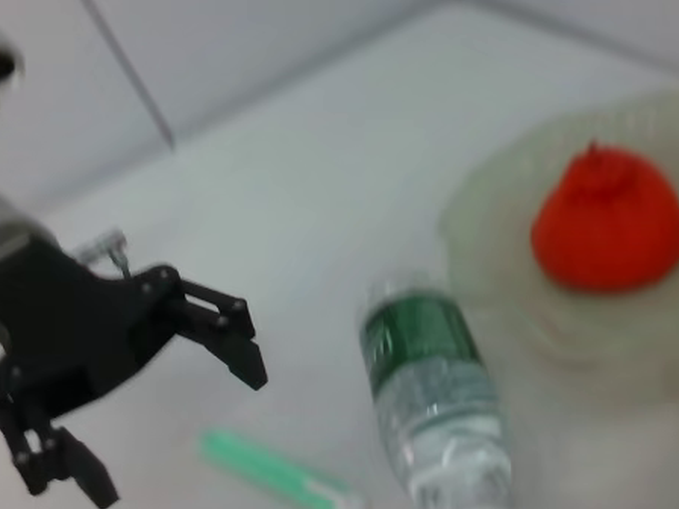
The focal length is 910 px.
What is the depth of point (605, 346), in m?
0.485
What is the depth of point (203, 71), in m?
0.894
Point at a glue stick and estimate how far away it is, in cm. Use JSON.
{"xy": [282, 477], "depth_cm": 47.4}
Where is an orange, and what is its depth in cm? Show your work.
Location: (611, 218)
Edge pixels: (573, 289), (655, 167)
Size in the image = √((655 − 573)² + (289 − 167)²) = 147 px
Physical size ≈ 8.1 cm
Depth = focal length × physical size ÷ size in the image = 910 × 8.1 ÷ 147 = 50.1 cm
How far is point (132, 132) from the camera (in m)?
0.886
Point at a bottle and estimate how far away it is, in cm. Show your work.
Location: (449, 414)
Edge pixels: (379, 431), (499, 407)
Size in the image = √((499 − 379)² + (431 − 407)²) = 122 px
Physical size ≈ 5.9 cm
Depth = focal length × physical size ÷ size in the image = 910 × 5.9 ÷ 122 = 44.0 cm
